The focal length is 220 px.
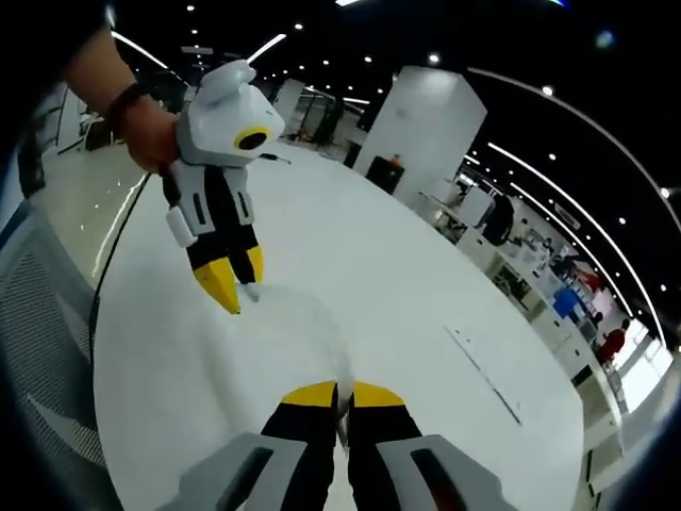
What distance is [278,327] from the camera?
11.06 inches

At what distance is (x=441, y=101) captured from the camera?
1.81m

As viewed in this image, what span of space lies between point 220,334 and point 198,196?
167 mm

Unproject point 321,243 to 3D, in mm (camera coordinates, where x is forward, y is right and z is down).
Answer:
(502, -45, -61)

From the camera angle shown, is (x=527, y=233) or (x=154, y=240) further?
(x=527, y=233)

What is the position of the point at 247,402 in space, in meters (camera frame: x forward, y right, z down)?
(0.186, -0.096, 0.135)

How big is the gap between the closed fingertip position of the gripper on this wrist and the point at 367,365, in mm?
180

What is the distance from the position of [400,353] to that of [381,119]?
8.843ft

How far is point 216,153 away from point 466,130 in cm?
300.4

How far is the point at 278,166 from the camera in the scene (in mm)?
887

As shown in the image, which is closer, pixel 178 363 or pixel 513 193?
pixel 178 363

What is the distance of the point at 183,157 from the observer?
11.7 centimetres

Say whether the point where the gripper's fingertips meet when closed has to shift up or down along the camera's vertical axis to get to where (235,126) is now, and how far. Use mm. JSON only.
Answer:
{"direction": "up", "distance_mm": 154}

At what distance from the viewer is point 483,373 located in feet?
1.18

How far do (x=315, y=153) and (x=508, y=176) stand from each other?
4619 mm

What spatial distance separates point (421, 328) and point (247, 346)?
1.024 ft

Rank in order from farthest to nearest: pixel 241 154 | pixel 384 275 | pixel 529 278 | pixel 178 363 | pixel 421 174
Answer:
pixel 421 174 → pixel 529 278 → pixel 384 275 → pixel 178 363 → pixel 241 154

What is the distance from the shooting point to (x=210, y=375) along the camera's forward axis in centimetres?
18.9

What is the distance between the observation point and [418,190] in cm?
222.5

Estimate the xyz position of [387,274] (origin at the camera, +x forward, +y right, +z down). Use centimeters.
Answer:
(51.6, 10.7, 0.9)

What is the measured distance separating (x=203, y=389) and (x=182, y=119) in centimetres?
24.1

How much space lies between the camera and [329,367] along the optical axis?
0.26 metres

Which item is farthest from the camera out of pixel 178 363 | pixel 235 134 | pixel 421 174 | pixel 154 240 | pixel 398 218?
pixel 421 174

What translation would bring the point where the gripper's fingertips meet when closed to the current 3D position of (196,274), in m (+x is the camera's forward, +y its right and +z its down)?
(0.019, -0.123, -0.053)

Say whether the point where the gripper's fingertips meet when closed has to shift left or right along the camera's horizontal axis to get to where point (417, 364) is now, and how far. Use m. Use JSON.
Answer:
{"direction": "right", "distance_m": 0.110}

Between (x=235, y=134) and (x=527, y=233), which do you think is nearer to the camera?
(x=235, y=134)

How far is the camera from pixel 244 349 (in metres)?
0.23
